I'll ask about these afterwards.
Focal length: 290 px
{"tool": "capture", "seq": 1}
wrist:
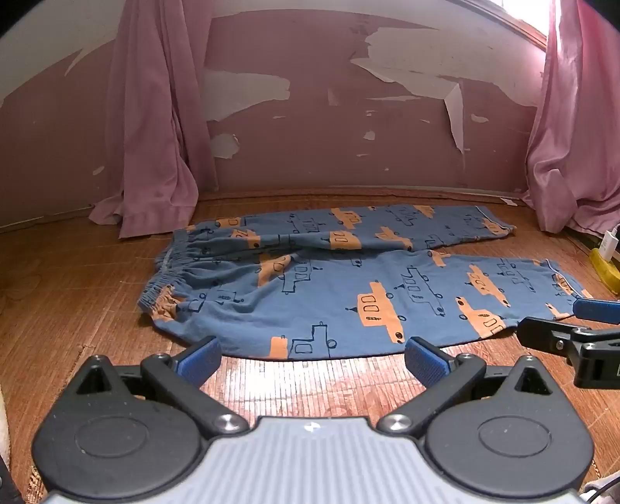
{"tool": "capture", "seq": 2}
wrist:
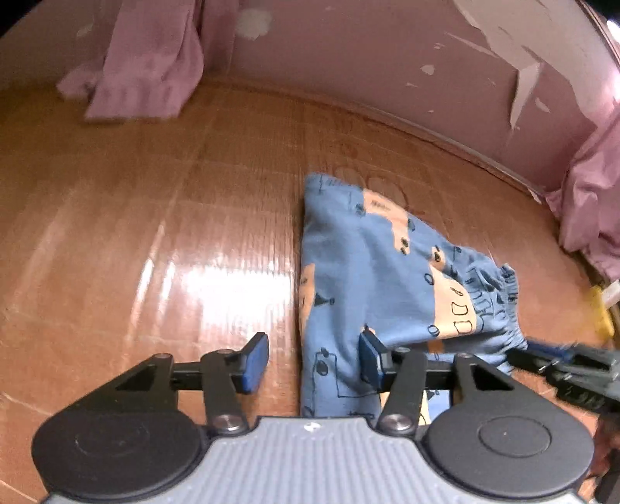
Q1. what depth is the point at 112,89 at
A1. approx. 238mm

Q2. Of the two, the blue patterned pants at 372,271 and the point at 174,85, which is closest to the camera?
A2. the blue patterned pants at 372,271

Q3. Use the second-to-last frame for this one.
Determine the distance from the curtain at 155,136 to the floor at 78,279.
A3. approx. 360mm

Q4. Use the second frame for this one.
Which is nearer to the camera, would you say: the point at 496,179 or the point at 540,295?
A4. the point at 540,295

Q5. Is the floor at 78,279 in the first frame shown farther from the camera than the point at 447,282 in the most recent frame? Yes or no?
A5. yes

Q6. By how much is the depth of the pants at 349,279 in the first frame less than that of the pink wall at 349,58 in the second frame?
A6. 88mm

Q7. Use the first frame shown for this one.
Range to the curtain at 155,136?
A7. approx. 520mm

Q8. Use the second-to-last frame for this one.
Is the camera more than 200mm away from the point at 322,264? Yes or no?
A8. yes

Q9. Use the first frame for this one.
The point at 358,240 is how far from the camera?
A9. approx. 418mm

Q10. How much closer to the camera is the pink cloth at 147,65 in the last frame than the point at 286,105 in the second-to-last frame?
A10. 387mm

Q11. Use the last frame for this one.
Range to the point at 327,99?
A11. approx. 461mm

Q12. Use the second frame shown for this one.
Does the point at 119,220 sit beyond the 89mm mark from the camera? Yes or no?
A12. yes

